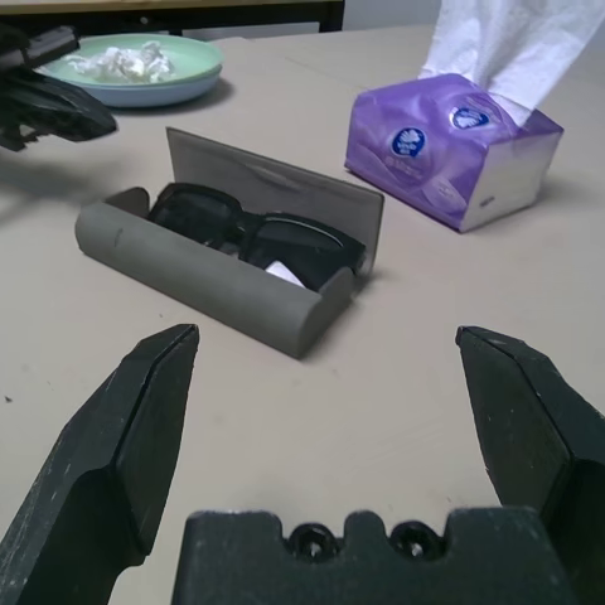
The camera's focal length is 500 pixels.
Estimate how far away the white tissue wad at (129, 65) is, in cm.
48.9
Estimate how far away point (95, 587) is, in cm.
7.6
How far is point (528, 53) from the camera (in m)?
0.32
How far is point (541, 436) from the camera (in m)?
0.08
